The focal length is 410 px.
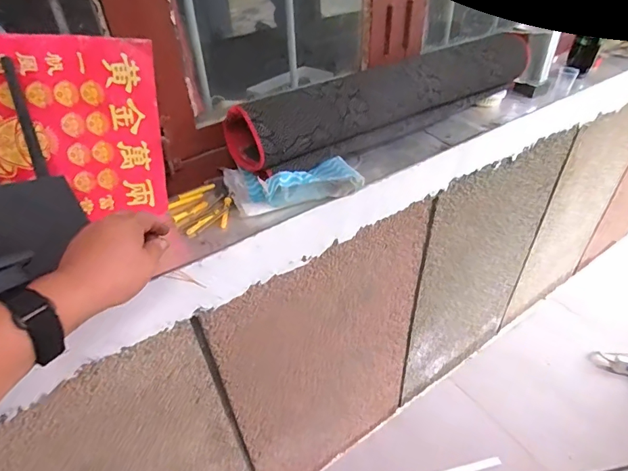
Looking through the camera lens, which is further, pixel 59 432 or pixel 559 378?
pixel 559 378

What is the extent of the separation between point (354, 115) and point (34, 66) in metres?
0.407

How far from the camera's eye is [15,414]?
503 millimetres

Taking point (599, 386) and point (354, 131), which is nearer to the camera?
point (354, 131)

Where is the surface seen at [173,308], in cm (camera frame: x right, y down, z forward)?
(-18.8, 9.9, 55.6)

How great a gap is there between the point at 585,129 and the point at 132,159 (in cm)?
101.6

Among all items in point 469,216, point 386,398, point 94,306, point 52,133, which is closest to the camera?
point 94,306

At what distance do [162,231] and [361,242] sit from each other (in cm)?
35.9

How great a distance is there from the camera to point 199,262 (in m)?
0.545

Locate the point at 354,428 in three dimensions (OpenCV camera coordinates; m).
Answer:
(0.113, 0.538, 1.158)

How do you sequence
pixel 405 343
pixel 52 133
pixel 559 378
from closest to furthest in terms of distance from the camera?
pixel 52 133, pixel 405 343, pixel 559 378

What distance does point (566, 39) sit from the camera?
958mm

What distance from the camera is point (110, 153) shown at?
542 millimetres

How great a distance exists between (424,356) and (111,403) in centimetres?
86.0

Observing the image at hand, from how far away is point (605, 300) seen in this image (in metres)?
1.553

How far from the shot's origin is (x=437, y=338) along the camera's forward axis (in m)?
1.175

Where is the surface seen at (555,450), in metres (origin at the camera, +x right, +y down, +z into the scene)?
(0.709, 0.631, 1.218)

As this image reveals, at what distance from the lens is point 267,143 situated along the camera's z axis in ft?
1.836

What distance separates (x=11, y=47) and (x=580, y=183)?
4.284 feet

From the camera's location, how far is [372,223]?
2.328ft

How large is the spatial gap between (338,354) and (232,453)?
0.294 m

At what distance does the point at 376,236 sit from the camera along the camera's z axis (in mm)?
744

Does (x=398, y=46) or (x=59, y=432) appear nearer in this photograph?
(x=59, y=432)
